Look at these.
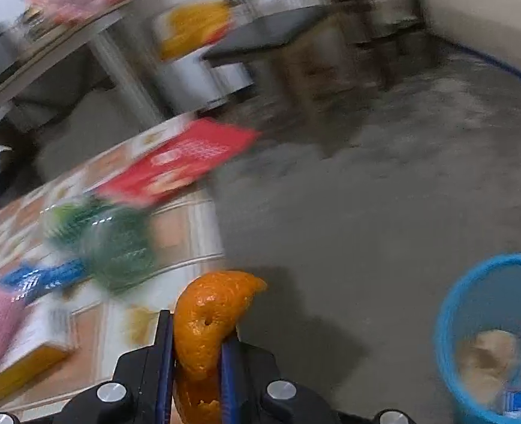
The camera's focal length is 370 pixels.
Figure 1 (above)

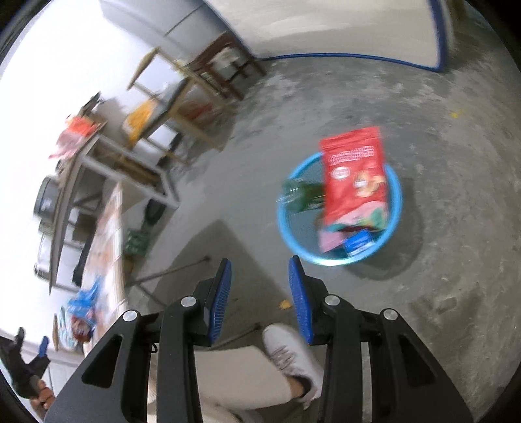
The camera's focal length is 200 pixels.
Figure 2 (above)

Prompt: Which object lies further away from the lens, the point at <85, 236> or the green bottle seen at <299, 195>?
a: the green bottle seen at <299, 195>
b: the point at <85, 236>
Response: b

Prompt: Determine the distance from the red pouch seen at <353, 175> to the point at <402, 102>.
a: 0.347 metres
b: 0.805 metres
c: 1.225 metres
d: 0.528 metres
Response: d

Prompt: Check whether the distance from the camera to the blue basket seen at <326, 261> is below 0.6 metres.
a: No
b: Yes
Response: b

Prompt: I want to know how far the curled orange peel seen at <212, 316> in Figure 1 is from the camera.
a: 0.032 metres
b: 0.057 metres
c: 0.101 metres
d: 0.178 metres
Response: c

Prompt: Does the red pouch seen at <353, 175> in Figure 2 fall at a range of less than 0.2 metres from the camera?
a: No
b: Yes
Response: a

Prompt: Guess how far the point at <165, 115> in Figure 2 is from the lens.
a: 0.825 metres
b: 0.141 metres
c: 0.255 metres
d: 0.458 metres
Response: a

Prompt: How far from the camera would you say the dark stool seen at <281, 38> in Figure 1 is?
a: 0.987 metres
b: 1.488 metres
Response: a

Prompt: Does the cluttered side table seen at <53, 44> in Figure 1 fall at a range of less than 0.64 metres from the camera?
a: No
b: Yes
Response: a

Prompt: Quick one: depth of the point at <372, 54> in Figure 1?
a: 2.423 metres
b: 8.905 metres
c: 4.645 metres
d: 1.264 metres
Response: d

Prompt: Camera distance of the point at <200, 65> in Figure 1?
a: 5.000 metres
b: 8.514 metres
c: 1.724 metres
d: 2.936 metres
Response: c

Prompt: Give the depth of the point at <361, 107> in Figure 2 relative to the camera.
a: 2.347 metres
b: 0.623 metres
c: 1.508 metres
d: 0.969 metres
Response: b

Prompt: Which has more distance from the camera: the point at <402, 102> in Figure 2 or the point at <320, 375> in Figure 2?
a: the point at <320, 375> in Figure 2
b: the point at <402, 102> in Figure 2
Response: b

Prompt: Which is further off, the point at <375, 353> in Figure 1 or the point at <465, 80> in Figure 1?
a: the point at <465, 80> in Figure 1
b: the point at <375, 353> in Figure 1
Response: a

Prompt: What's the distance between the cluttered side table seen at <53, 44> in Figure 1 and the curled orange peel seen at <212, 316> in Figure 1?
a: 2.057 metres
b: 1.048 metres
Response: b

